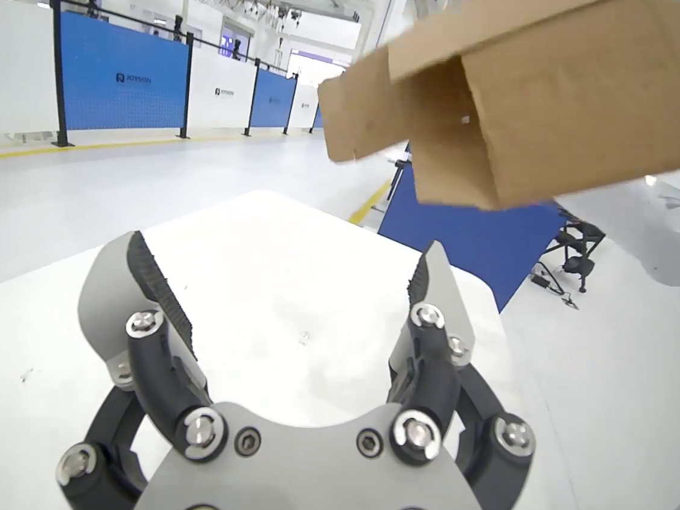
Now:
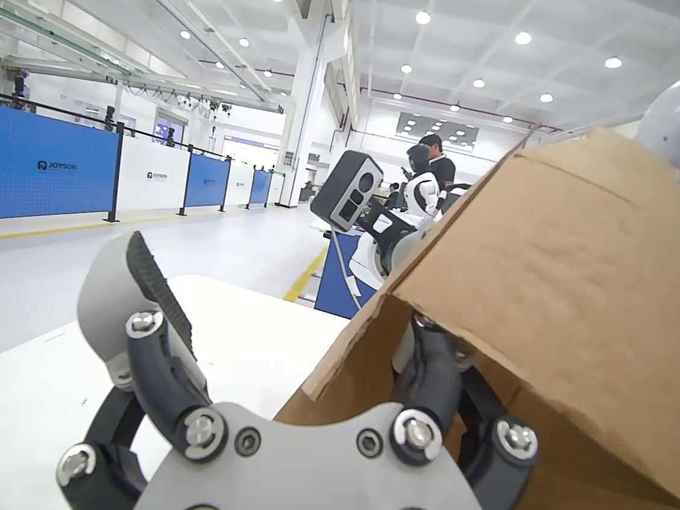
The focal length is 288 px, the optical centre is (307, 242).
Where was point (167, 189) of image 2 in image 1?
[233, 107]
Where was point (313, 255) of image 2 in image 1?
[376, 187]
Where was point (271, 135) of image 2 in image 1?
[342, 50]
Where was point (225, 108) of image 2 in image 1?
[295, 15]
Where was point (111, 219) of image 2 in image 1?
[183, 136]
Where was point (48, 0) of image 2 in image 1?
out of view
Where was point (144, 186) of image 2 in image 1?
[212, 103]
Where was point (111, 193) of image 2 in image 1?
[183, 109]
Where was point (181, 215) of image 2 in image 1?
[246, 135]
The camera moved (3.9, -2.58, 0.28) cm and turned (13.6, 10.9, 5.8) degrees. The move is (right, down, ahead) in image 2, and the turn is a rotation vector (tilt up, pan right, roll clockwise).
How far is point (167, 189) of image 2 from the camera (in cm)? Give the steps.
Match in image 1: (233, 107)
Lens distortion: small
With the camera's turn undone = (233, 107) rotated by (-13.6, -10.9, -5.8) degrees = (169, 188)
Shift in x = 169 − 167 = 2 px, too small to triangulate
Depth by eye ≈ 410.4 cm
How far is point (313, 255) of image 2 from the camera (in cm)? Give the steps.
Match in image 1: (376, 187)
Lens distortion: small
With the camera's turn undone = (376, 187) rotated by (-13.6, -10.9, -5.8) degrees = (317, 253)
Shift in x = 317 − 313 = 4 px, too small to triangulate
Depth by eye ≈ 408.5 cm
